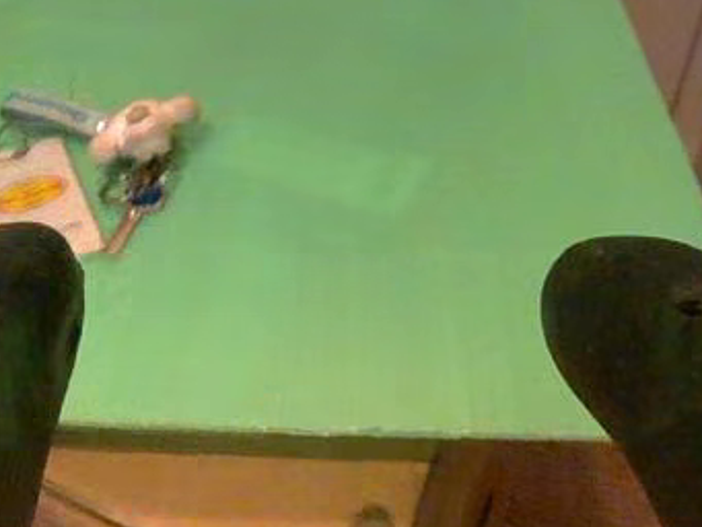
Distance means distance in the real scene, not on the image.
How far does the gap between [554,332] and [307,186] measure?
26.9 cm

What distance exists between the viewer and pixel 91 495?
0.306m

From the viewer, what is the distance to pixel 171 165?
37.9cm

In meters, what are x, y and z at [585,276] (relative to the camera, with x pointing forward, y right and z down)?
(0.098, 0.027, 0.001)

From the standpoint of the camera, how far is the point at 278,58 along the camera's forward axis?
0.439 metres

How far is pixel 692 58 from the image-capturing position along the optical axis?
975 millimetres

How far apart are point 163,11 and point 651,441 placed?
0.446 m

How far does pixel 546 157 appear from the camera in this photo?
0.379 m

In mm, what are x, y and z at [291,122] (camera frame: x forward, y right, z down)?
(399, -29, -68)

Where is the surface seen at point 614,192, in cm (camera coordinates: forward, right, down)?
(36.1, 11.0, -3.0)

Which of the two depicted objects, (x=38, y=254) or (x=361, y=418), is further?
(x=361, y=418)

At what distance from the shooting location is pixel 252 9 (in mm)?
476

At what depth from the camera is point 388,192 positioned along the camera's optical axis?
1.196ft

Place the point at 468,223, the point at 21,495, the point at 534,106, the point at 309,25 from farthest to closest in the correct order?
1. the point at 309,25
2. the point at 534,106
3. the point at 468,223
4. the point at 21,495

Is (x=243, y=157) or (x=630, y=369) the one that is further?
(x=243, y=157)

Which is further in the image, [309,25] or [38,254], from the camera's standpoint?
[309,25]

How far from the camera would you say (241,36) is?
0.454 meters

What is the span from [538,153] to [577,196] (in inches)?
1.24

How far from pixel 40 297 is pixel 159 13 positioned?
427 mm

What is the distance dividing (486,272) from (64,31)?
0.291 meters

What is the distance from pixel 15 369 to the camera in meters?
0.076

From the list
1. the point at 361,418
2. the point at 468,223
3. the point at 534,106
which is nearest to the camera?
the point at 361,418

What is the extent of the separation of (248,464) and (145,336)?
0.202 feet
